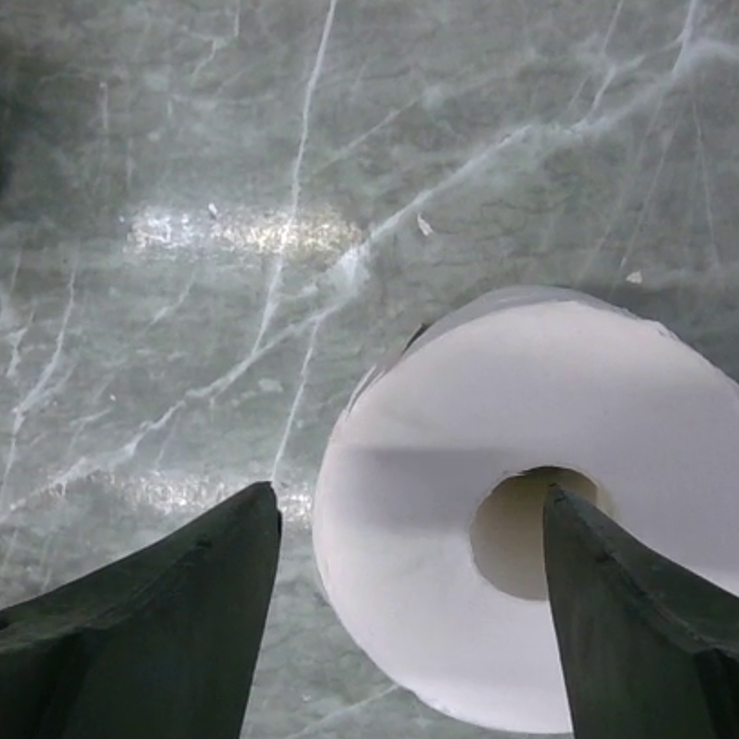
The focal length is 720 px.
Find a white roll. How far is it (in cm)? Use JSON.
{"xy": [547, 385], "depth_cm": 16.4}
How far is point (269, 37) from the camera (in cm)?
24.8
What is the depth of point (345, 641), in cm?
29.9
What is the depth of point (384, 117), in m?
0.25
